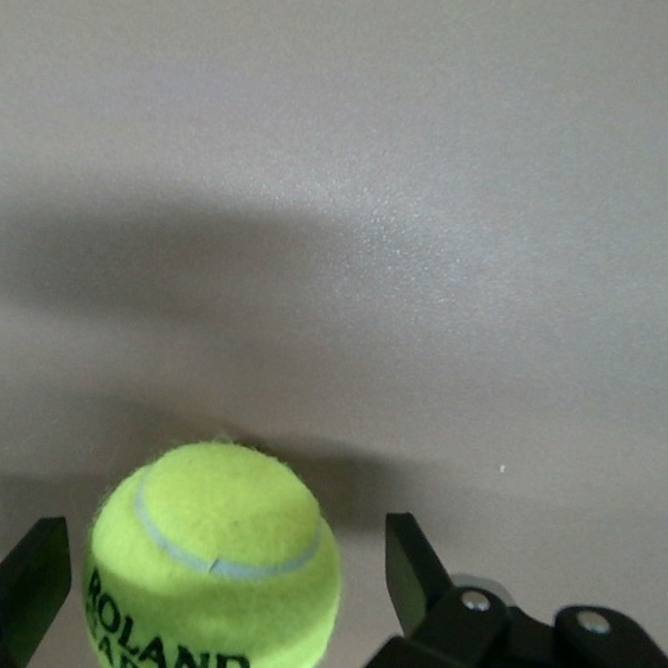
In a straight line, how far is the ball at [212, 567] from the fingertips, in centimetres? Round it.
About 5 centimetres.
